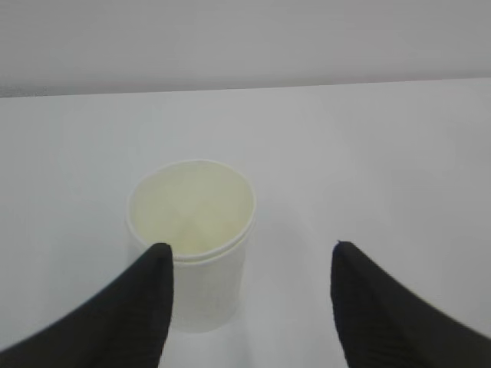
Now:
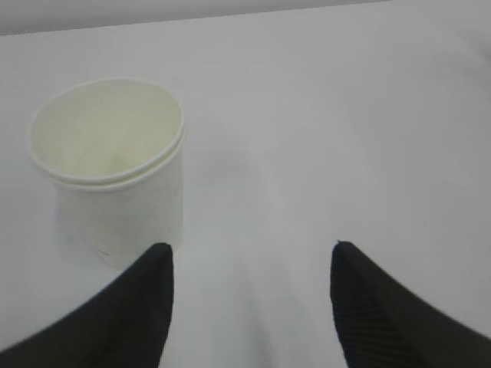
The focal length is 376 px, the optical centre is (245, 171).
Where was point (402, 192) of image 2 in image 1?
[446, 278]
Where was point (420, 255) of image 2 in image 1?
hidden
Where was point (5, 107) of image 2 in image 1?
[82, 162]
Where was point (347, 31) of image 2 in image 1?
[393, 108]
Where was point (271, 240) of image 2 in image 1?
[314, 315]
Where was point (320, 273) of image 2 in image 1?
hidden
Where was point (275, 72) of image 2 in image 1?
[323, 144]
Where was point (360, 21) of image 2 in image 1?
[407, 99]
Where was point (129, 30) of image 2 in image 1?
[192, 96]
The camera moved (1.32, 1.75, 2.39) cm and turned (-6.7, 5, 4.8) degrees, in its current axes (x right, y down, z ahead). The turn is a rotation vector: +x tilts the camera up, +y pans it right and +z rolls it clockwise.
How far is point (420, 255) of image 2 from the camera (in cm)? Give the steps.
Same point in image 1: hidden, so can't triangulate
Depth by eye ≈ 22.7 cm
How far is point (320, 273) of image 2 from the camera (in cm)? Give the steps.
Same point in image 1: hidden, so can't triangulate
Depth by eye ≈ 21.5 cm
